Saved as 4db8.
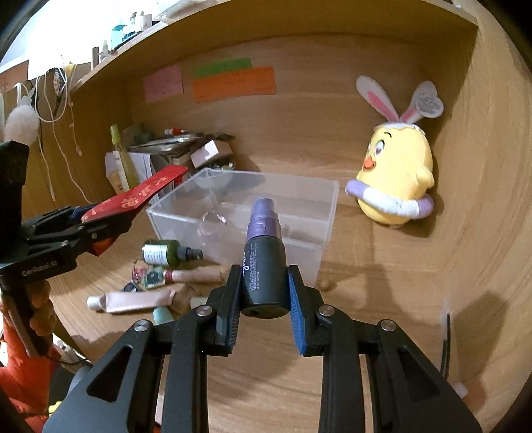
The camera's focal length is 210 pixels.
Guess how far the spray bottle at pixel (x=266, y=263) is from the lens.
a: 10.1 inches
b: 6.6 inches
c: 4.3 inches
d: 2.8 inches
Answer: c
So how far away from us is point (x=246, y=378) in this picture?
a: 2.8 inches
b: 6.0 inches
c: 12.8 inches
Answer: b
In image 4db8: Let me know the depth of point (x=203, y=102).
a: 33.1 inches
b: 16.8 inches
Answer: b
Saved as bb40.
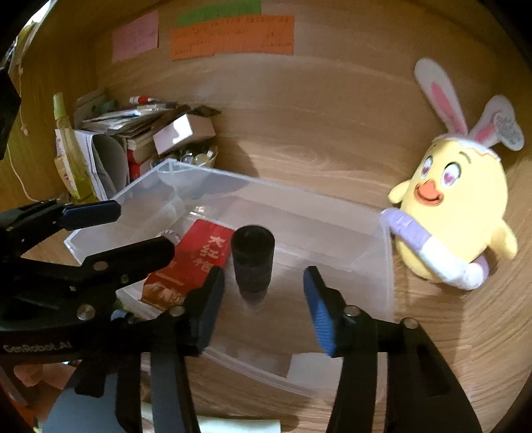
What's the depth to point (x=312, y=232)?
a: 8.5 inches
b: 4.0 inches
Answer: a
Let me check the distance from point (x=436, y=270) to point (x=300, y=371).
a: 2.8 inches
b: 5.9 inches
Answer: b
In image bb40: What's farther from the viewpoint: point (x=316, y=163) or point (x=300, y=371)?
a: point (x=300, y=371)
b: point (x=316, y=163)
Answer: b
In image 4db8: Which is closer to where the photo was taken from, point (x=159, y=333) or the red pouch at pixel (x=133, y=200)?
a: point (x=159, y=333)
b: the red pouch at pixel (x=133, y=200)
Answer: a
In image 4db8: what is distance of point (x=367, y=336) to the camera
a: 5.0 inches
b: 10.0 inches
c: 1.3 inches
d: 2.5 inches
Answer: d
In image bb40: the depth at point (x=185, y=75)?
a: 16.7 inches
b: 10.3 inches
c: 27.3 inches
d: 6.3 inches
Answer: b
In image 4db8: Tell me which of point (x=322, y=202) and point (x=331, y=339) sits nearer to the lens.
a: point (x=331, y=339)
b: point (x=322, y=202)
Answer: a
